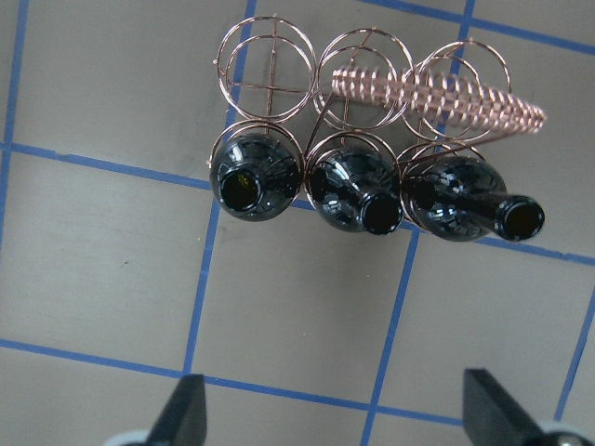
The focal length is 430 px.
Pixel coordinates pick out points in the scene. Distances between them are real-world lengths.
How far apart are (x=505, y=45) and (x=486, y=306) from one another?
0.305 m

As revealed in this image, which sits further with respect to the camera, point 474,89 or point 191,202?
point 191,202

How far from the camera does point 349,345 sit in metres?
0.531

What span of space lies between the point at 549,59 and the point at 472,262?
248mm

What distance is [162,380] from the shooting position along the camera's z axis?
0.533 m

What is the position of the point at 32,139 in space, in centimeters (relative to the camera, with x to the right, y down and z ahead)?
(-30.8, -9.1, 48.7)

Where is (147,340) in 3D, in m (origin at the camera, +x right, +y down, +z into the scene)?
(-0.190, 0.147, 0.525)

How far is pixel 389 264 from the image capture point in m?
0.516

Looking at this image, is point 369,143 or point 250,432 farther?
point 250,432

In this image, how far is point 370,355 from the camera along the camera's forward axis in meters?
0.534

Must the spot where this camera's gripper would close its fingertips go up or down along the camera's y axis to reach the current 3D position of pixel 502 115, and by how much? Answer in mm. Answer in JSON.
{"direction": "up", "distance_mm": 104}

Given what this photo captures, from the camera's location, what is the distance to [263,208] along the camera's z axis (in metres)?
0.324

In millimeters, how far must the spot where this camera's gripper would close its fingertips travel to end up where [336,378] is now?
403

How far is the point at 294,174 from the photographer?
1.123 ft

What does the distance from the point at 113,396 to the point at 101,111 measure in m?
0.346

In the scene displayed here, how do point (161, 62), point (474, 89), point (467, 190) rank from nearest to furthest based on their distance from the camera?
point (474, 89) < point (467, 190) < point (161, 62)

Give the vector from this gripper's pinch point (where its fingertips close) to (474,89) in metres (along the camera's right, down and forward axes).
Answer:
(0.059, -0.113, 0.015)

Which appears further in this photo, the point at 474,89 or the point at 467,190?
the point at 467,190

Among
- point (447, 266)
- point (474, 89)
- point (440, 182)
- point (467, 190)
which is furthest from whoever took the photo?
point (447, 266)

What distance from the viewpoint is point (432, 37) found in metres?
0.479

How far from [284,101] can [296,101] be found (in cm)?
1.3

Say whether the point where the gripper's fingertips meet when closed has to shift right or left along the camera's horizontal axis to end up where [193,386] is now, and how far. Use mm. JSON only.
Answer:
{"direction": "left", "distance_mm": 45}

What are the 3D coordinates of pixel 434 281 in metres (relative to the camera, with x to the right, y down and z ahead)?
(0.160, 0.074, 0.521)

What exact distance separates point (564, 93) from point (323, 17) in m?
0.290

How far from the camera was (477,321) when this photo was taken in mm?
530

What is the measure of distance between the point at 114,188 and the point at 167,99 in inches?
4.69

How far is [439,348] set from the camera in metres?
0.534
